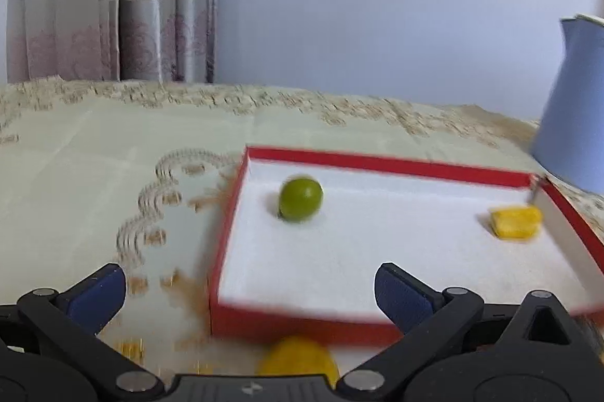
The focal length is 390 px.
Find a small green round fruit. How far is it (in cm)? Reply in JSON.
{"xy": [301, 195], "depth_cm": 28.7}
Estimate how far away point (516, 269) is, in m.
0.256
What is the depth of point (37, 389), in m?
0.052
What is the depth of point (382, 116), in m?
0.526
